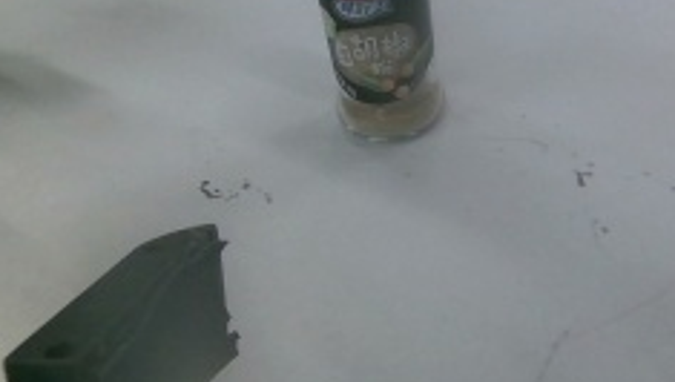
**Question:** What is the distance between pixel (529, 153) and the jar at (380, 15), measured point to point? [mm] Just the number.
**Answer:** 70

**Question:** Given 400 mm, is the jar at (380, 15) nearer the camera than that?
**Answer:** yes

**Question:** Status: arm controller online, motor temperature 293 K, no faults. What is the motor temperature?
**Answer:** 293 K

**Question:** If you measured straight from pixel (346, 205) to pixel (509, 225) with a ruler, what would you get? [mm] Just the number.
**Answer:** 55

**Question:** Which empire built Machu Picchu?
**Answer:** The Inca Empire built Machu Picchu.

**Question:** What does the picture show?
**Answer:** A small glass container with a dark label and pale contents stands on a scuffed white surface, with a dark gripper part at the lower left.

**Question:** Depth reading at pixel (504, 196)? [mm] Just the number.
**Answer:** 201

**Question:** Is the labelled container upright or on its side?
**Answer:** It is standing upright.

